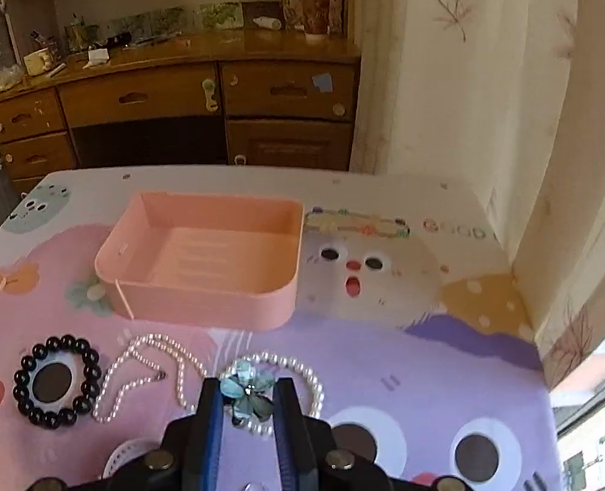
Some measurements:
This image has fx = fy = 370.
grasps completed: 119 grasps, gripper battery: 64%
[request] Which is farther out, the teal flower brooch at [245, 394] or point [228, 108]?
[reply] point [228, 108]
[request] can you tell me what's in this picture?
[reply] a black gripper is over a table with a colorful cartoon cover, where beaded jewelry lies near an empty pink tray, with a wooden desk and a pale curtain behind.
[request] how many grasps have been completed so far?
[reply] 119 grasps have been completed.
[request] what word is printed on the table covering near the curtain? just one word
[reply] good
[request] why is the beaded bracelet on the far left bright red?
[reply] it isn't red, the bracelet on the far left is black.
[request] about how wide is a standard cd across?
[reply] a standard cd is about 12 centimeters across.
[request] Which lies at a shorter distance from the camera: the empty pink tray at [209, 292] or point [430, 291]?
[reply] empty pink tray at [209, 292]
